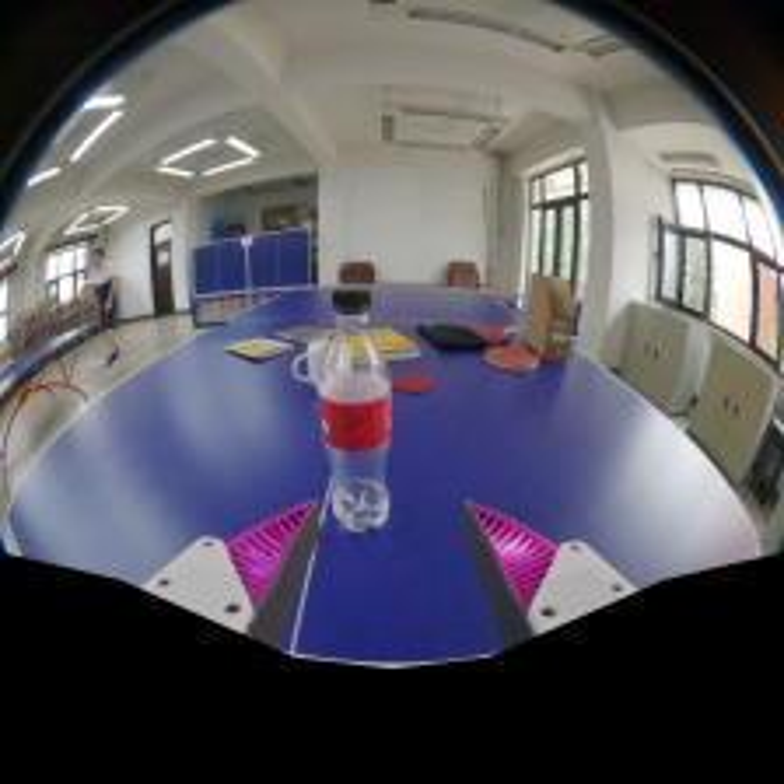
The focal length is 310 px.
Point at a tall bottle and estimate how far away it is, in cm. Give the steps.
Pixel: (355, 400)
Endpoints: (323, 411), (390, 411)
Span in pixels = 390 - 323 = 67 px
Actual span ≈ 5.5 cm
Depth = focal length · actual span / span in pixels = 310 · 5.5 / 67 = 25.4 cm
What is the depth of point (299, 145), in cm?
462.3
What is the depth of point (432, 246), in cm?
600.6
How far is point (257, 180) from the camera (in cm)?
521.8
